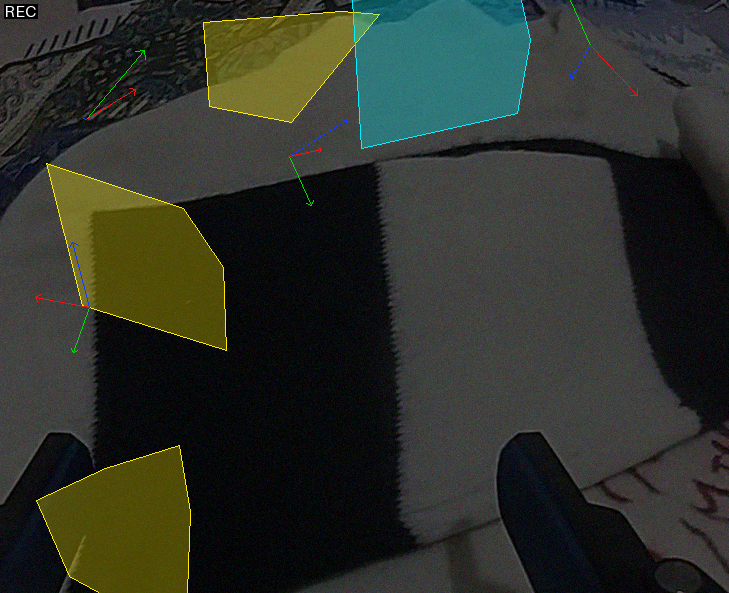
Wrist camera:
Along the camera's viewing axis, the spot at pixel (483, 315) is 0.21 m out.
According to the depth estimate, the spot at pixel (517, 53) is 0.28 m from the camera.
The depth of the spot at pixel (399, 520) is 0.16 m.
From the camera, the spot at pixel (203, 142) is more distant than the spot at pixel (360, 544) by 0.08 m.
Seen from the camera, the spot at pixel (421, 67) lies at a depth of 0.27 m.
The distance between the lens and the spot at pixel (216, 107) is 0.25 m.
